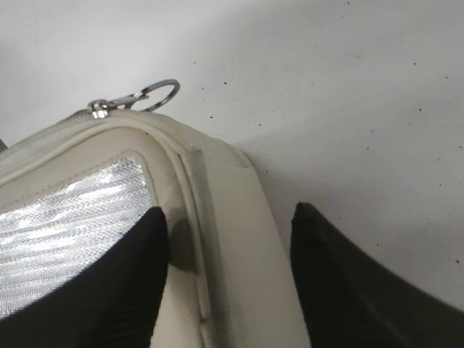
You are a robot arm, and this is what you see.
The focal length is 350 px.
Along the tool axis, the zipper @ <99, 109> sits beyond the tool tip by 3.3 cm.
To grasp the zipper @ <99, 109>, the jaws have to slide left.
